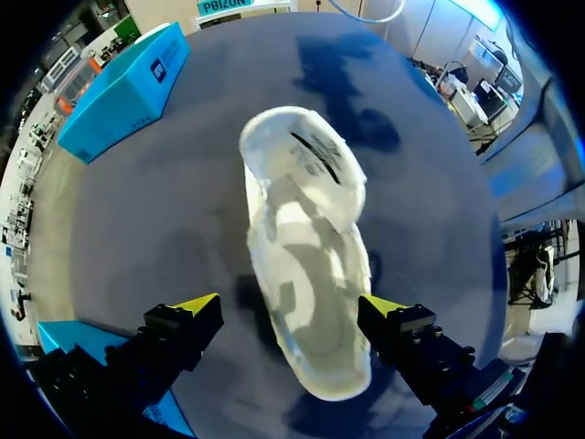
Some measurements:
(1) Okay, the surface at 411,106 versus the surface at 246,243: which one's closer to the camera? Reply in plain English.
Solution: The surface at 246,243, by the look of it.
(2) Assess if the surface at 225,98 is at a larger distance from the camera than the surface at 380,273.
Solution: yes
(3) Which is more close to camera, the surface at 375,95 or the surface at 139,243? Reply in plain English.
Solution: The nearer one is the surface at 139,243.
(4) Find the distance between the surface at 196,84 and the camera. Report lengths in cm. Reply in plain English.
Solution: 30.4 cm, roughly.
(5) how far away is the surface at 139,243 from the surface at 411,106
Report lengths in cm. Reply in plain English.
Solution: 53.7 cm
